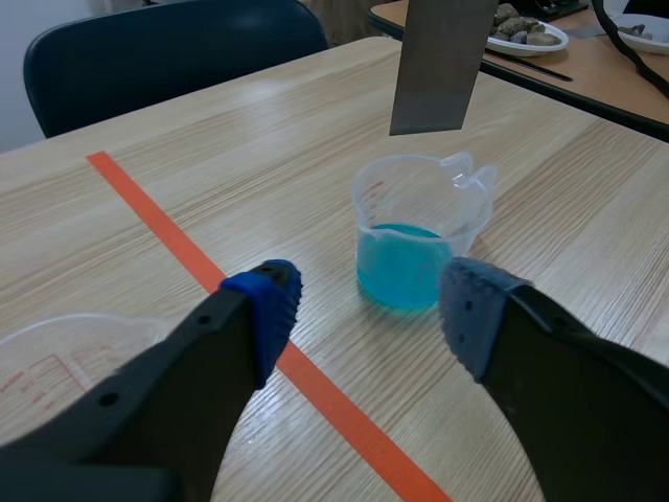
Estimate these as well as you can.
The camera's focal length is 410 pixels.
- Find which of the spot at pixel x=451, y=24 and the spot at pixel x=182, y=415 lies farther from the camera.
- the spot at pixel x=451, y=24
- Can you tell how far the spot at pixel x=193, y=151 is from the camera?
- 45.2cm
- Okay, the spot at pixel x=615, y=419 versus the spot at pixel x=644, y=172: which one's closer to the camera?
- the spot at pixel x=615, y=419
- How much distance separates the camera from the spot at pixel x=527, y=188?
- 42.7cm
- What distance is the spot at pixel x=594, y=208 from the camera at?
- 41.0cm
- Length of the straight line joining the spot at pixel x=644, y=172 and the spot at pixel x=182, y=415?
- 54.9cm
